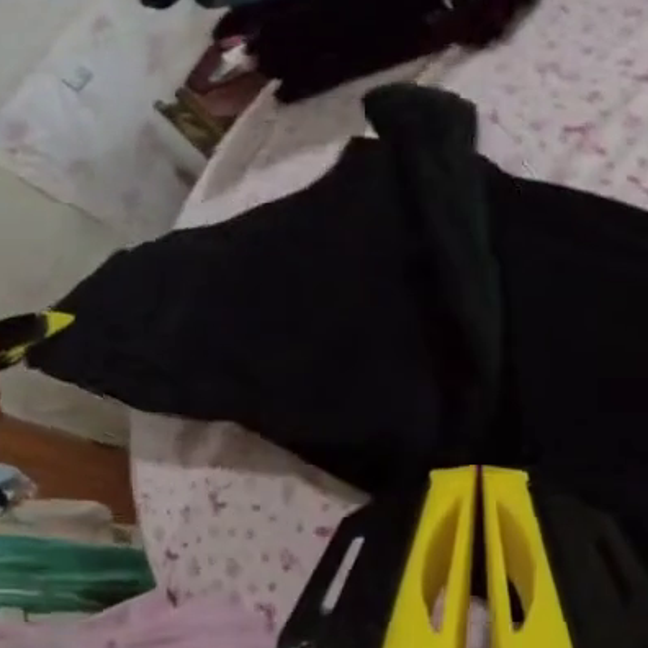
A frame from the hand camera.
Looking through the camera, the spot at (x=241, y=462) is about 14.6in away.
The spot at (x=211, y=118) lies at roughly 61.7in from the camera.
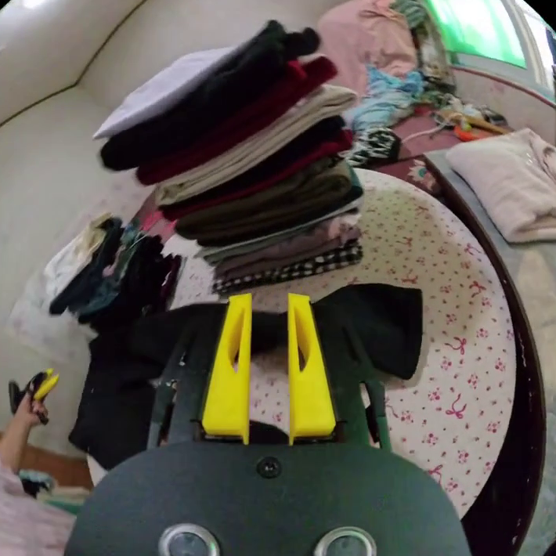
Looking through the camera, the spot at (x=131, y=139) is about 9.6in away.
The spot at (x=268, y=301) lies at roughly 18.5in from the camera.
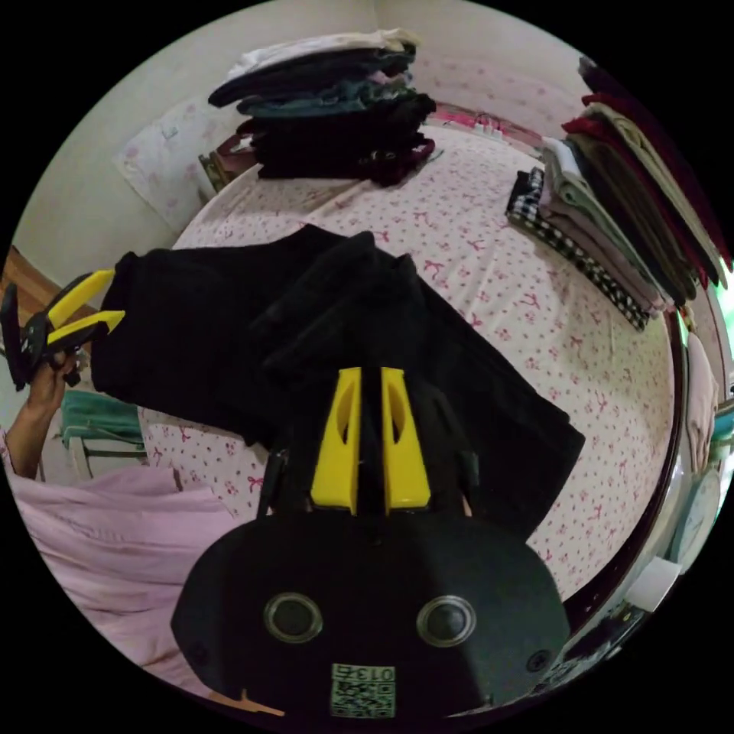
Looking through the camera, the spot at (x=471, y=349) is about 8.5in away.
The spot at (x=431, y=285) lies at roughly 9.7in from the camera.
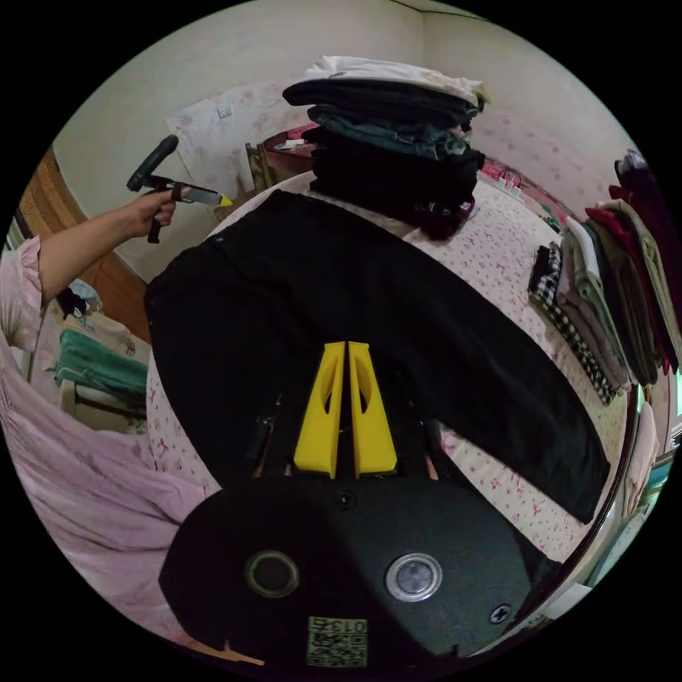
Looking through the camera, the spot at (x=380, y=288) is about 11.1in away.
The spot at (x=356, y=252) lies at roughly 12.5in from the camera.
